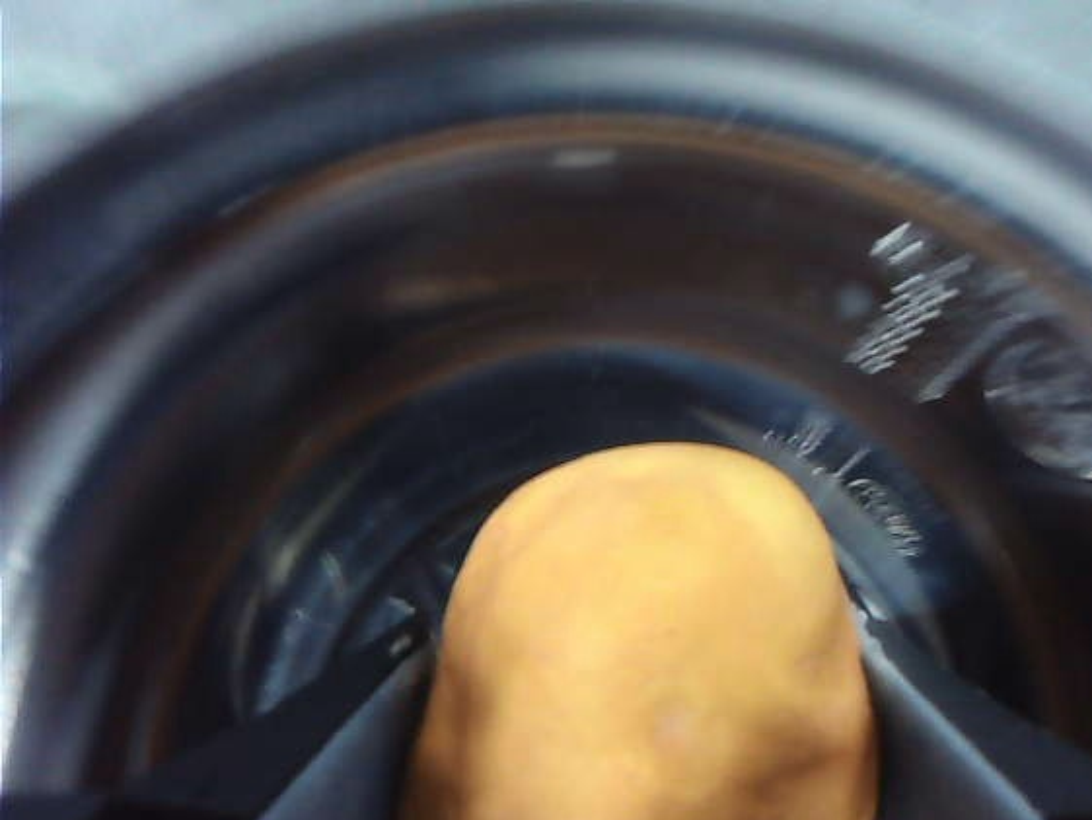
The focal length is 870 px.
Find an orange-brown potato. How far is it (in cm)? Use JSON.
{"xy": [651, 682], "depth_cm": 9.4}
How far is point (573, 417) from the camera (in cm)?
17.0
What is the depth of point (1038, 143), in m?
0.14
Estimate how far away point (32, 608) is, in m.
0.14
